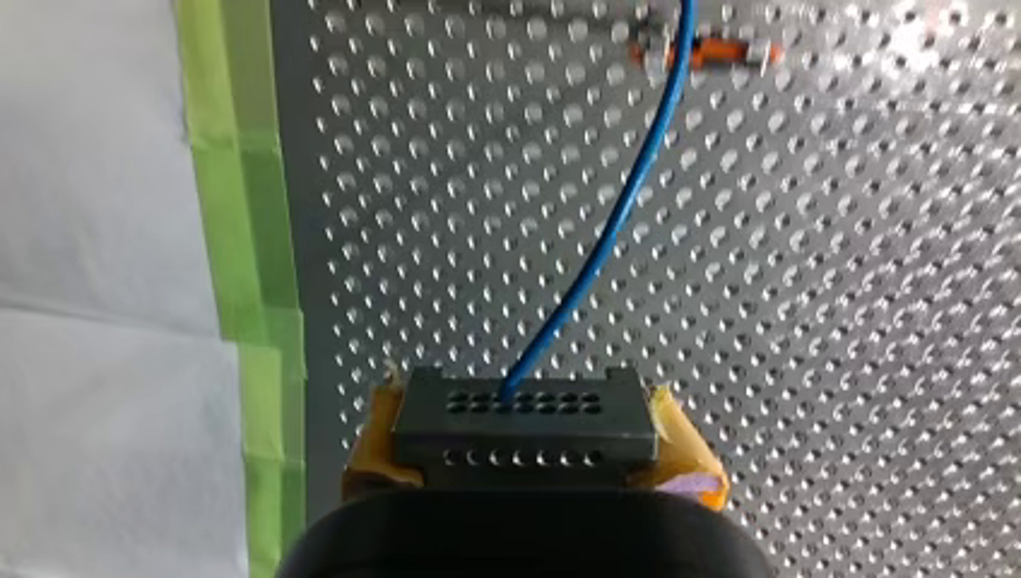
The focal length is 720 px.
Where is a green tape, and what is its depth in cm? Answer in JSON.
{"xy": [222, 25], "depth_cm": 36.7}
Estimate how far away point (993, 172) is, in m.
0.35
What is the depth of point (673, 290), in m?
0.39
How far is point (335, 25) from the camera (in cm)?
36.1
